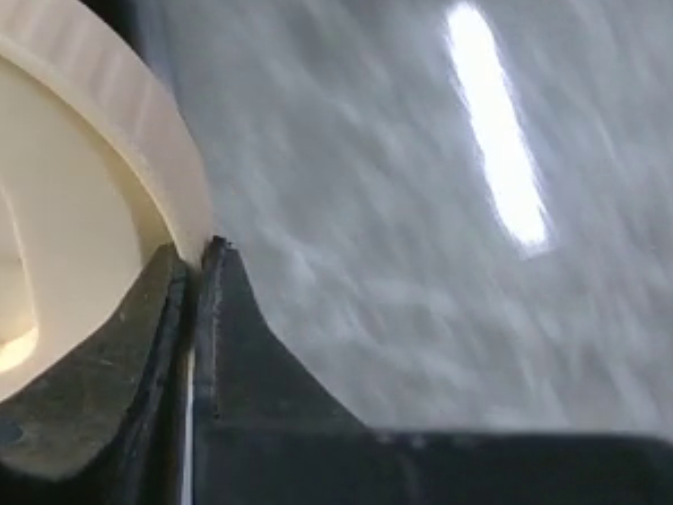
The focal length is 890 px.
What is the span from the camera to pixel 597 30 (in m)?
0.370

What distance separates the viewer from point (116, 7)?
481 mm

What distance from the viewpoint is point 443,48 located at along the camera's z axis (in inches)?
15.77

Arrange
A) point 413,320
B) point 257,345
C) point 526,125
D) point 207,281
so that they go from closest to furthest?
point 257,345
point 207,281
point 526,125
point 413,320

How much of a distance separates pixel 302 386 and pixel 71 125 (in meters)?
0.065

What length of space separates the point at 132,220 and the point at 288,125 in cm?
29.8

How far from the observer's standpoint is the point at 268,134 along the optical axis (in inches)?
17.48

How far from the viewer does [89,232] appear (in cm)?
14.8

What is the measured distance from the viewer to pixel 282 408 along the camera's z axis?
83mm

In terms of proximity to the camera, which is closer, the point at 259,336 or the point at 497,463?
the point at 497,463

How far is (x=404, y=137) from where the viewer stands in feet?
1.344

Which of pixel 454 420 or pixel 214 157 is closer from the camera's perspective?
pixel 454 420

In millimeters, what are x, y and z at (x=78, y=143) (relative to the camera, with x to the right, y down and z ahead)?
(-40, -17, 135)

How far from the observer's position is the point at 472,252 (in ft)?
1.299

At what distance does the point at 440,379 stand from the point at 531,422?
0.135 ft

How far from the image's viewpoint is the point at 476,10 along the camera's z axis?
393mm

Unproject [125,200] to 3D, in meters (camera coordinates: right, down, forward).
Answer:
(-0.034, -0.008, 0.143)

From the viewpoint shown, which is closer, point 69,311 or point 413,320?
point 69,311

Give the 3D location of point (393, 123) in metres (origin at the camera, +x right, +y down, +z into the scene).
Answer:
(0.025, -0.060, 0.413)

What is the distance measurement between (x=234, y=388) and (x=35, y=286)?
0.272 ft

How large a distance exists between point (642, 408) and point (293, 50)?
0.222 meters

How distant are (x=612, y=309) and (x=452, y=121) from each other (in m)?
0.103

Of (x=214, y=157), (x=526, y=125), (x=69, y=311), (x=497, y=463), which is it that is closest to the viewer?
(x=497, y=463)
